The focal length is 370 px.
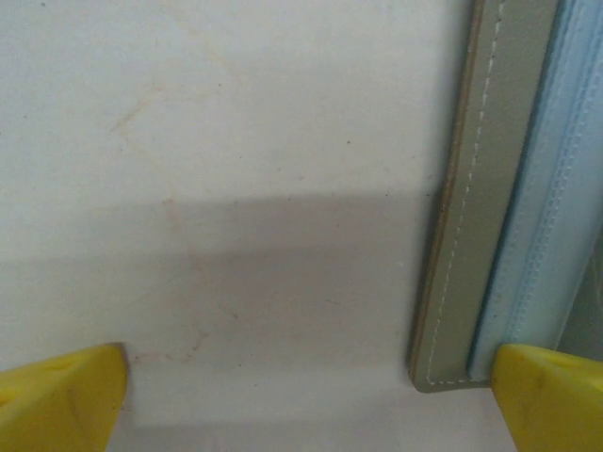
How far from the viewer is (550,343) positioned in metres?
0.09

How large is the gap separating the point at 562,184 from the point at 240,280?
0.07 m

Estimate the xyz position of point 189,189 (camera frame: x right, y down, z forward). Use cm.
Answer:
(-2.4, -0.8, 7.8)

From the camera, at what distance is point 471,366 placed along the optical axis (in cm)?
9.3

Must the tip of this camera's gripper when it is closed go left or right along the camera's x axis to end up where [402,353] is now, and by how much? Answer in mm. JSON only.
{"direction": "right", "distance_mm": 24}

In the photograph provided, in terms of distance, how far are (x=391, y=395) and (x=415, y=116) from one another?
2.84 inches

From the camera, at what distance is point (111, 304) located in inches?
3.46

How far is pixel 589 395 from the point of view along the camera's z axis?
64 mm

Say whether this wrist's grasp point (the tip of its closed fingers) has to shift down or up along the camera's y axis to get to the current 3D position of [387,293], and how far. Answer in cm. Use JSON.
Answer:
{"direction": "up", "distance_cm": 1.9}

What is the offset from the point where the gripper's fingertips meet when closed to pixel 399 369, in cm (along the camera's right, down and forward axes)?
(2.4, 0.3, 0.2)

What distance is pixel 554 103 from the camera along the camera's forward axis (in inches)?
2.78

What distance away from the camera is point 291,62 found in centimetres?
7.0

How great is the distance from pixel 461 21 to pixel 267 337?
0.08 m

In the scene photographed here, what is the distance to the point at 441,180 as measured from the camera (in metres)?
0.08

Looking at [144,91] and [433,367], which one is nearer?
[144,91]

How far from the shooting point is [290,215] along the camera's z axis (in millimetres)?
81

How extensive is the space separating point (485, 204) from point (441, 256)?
0.01 m

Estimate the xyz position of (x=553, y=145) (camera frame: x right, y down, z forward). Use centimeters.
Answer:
(5.0, -1.6, 7.4)

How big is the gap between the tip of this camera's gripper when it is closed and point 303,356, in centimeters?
0.2

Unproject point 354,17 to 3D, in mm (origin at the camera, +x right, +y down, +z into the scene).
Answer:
(10, -38, 68)

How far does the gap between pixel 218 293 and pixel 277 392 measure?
0.108 ft

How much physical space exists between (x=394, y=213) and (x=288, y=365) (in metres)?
0.05

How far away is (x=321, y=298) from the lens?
88 millimetres

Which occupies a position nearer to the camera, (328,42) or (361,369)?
(328,42)
